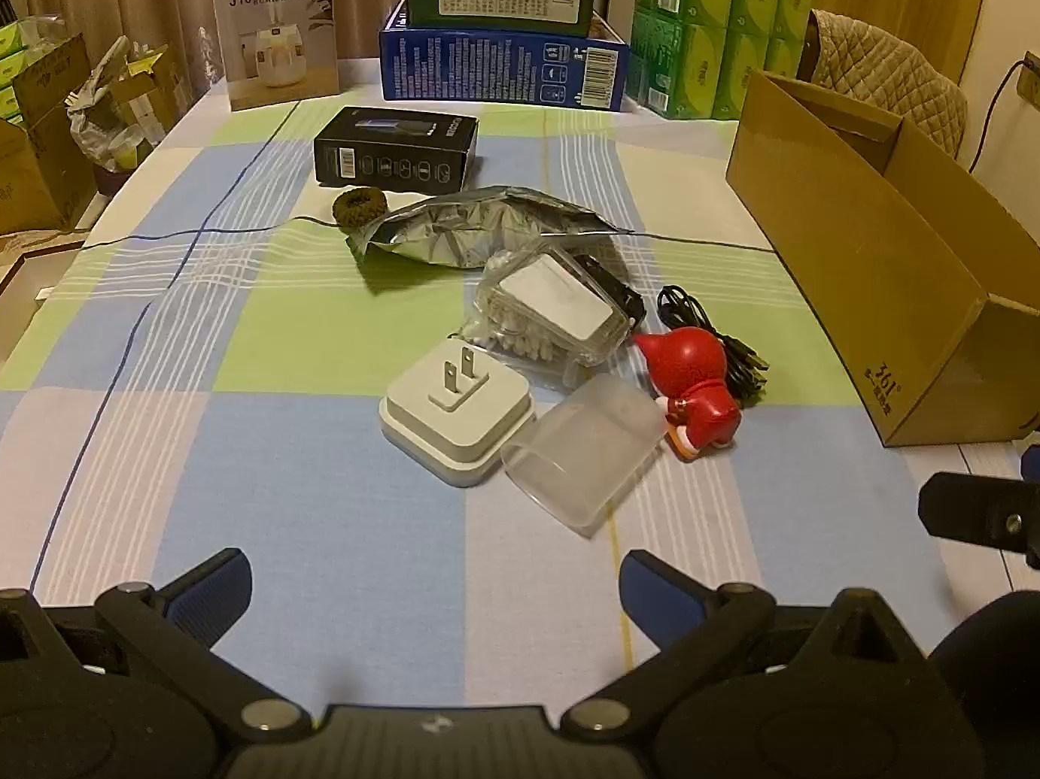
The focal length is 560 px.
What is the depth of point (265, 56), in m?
0.526
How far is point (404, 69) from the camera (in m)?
0.543
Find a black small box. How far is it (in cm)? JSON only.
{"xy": [399, 150], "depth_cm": 41.2}
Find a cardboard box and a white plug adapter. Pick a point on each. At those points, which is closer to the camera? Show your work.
Cardboard box: pixel (10, 177), depth ≈ 83.9 cm
White plug adapter: pixel (457, 405), depth ≈ 26.8 cm
Depths: 26.8 < 83.9
Closer to the camera: white plug adapter
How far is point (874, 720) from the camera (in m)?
0.046
